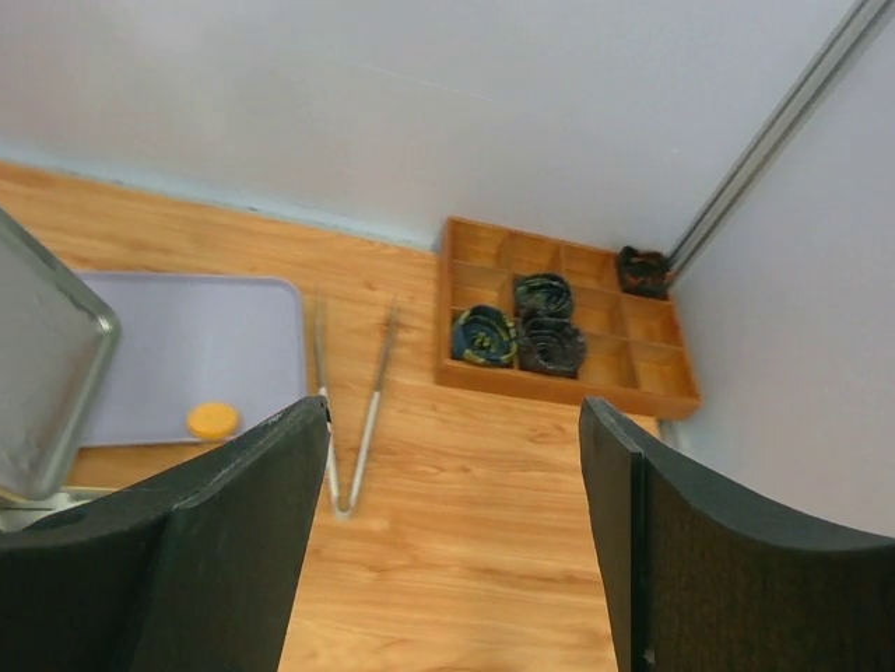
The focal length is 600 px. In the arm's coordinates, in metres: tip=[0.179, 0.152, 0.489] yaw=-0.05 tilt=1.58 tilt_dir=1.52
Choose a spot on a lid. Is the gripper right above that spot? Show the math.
Lid: pixel (0, 325)
Spot straight below the gripper: below the image
Gap right in the image ≈ -0.272 m
Gap up in the image ≈ 0.192 m
Image right, in the arm's axes = (cos(yaw), sin(yaw)) = (cos(-0.05), sin(-0.05)) = (0.999, -0.050)
Image up, in the arm's axes = (-sin(yaw), cos(yaw)) = (0.050, 0.999)
Move = gap right × image right + gap up × image up = -0.272 × (0.999, -0.050) + 0.192 × (0.050, 0.999) = (-0.262, 0.205) m
Target = tip + move = (0.179, 0.152) + (-0.262, 0.205) = (-0.083, 0.357) m
Distance to move = √((-0.262)² + 0.205²) = 0.333 m
Lined up (within 0.02 m)? 0.333 ≥ 0.02, so no
